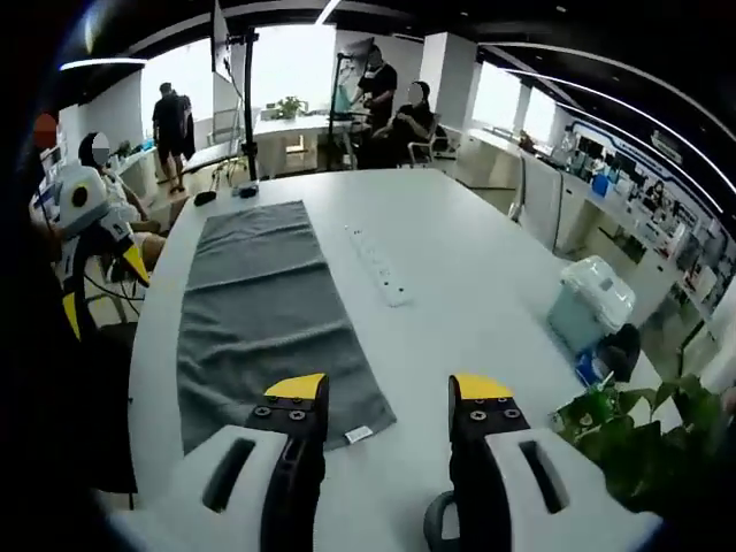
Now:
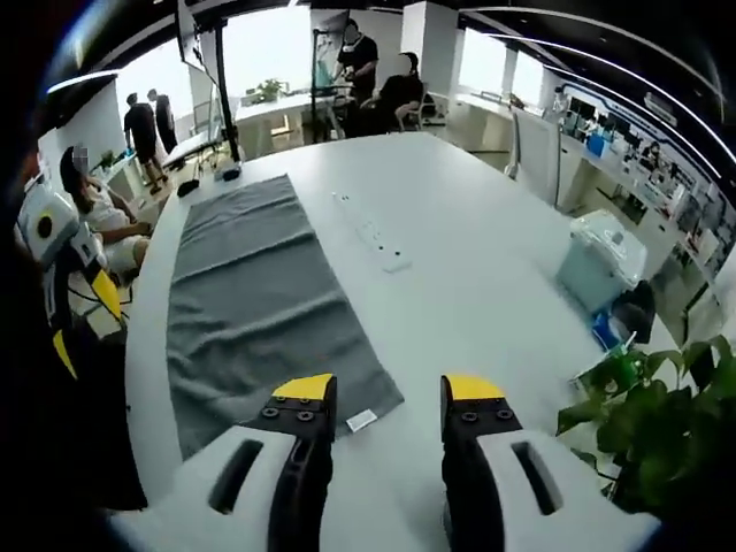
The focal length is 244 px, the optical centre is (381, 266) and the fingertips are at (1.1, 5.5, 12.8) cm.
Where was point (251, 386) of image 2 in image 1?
[258, 396]
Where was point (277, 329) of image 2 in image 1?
[287, 348]
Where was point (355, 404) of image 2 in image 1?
[354, 420]
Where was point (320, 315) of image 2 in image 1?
[327, 340]
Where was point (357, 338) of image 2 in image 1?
[359, 363]
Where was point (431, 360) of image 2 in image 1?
[425, 388]
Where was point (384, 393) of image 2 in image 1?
[380, 413]
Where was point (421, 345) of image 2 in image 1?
[416, 374]
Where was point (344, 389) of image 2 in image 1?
[345, 406]
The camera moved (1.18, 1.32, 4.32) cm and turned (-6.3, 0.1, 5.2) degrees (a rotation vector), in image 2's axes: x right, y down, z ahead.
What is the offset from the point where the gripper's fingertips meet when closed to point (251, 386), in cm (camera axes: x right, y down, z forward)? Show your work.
In image 1: (258, 396)
Lens distortion: too large to triangulate
Estimated depth ≈ 26.4 cm
Right of the camera ≈ -17.7 cm
Down from the camera ≈ 16.3 cm
Offset = (right, down, depth) - fingertips = (-17.7, 16.3, 26.4) - (1.1, 5.5, 12.8) = (-18.8, 10.8, 13.6) cm
Between the fingers? no
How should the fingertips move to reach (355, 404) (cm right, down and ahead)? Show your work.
In image 1: (354, 420)
Lens distortion: too large to triangulate
Estimated depth ≈ 26.5 cm
Right of the camera ≈ -3.2 cm
Down from the camera ≈ 17.1 cm
Offset = (right, down, depth) - fingertips = (-3.2, 17.1, 26.5) - (1.1, 5.5, 12.8) = (-4.3, 11.6, 13.7) cm
Between the fingers? no
